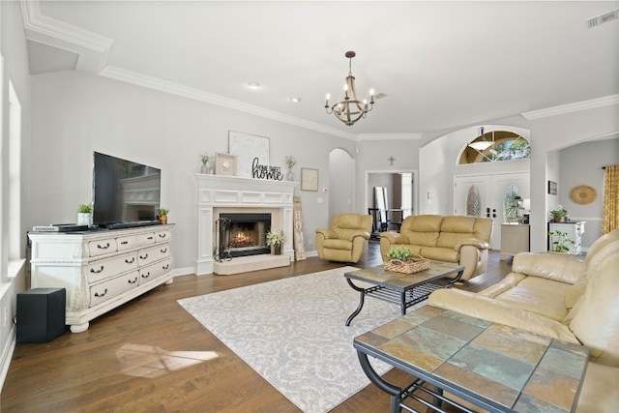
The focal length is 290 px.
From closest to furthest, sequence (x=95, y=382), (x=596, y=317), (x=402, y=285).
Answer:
(x=596, y=317) < (x=95, y=382) < (x=402, y=285)

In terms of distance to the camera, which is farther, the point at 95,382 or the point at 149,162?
the point at 149,162

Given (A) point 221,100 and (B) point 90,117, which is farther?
(A) point 221,100

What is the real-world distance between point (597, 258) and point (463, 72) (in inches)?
128

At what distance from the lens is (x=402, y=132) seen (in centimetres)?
723

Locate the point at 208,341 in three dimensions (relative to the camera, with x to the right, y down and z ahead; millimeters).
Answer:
(-839, 1124, 2438)

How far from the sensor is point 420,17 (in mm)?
2811

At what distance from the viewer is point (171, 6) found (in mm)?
2678

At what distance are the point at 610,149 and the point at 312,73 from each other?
7975 mm

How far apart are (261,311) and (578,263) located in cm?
307

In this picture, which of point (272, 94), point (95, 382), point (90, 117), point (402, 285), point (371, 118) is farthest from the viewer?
point (371, 118)

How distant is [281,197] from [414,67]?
126 inches

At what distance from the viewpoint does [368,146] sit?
756cm

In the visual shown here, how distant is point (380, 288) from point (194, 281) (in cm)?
269

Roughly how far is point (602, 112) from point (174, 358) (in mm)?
7076

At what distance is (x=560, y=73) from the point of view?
13.2ft

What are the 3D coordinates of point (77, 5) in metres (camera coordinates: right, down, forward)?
(-2.10, -1.83, 2.67)

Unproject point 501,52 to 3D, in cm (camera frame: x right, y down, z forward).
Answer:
(226, -181, 345)

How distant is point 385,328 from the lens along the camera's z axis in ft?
4.24

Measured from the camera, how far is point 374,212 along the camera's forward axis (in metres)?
10.1

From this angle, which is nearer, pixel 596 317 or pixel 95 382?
pixel 596 317

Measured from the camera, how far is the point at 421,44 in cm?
329

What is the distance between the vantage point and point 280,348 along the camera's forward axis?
2.31 metres
